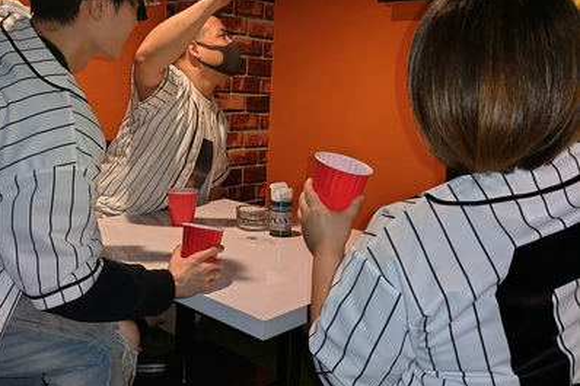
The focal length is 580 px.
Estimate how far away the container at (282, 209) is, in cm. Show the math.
Edges: (281, 182), (280, 237)
Physical span ≈ 18.1 cm
Apparent span = √((281 − 280)² + (237 − 182)²) = 55 px
Depth = focal length × physical span ÷ apparent span = 580 × 18.1 ÷ 55 = 190.9 cm
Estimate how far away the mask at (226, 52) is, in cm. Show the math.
Edges: (197, 60), (241, 60)
Physical span ≈ 14.0 cm
Apparent span = 241 − 197 = 44 px
Depth = focal length × physical span ÷ apparent span = 580 × 14.0 ÷ 44 = 184.5 cm
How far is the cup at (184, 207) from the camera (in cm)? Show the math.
Edges: (181, 188), (181, 226)
Physical span ≈ 13.0 cm
Apparent span = 226 − 188 = 38 px
Depth = focal length × physical span ÷ apparent span = 580 × 13.0 ÷ 38 = 198.4 cm
